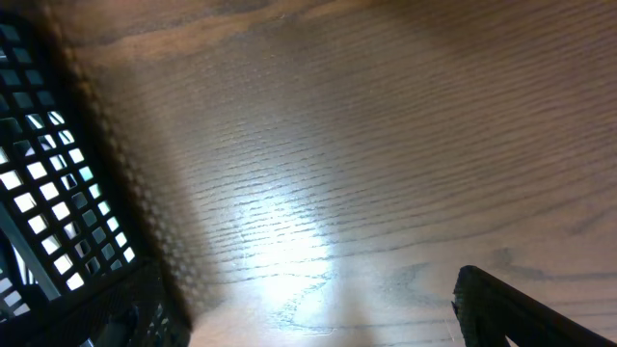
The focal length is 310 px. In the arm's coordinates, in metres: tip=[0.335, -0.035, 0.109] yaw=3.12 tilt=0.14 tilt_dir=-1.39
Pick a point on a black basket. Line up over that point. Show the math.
Black basket: pixel (71, 239)
Spot straight below the gripper: (311, 171)
Error right in the picture ≈ -0.131 m
Error up in the picture ≈ -0.025 m
Picture right, in the arm's axes = (cos(yaw), sin(yaw)) = (cos(3.12), sin(3.12)) = (-1.000, 0.022)
Picture up, in the arm's axes = (-sin(yaw), cos(yaw)) = (-0.022, -1.000)
Move = error right × picture right + error up × picture up = -0.131 × (-1.000, 0.022) + (-0.025) × (-0.022, -1.000) = (0.132, 0.022) m
New position = tip + move = (0.335, -0.035) + (0.132, 0.022) = (0.467, -0.013) m
Distance to move = √(0.132² + 0.022²) = 0.134 m
Already lined up (within 0.02 m)? 0.134 ≥ 0.02, so no
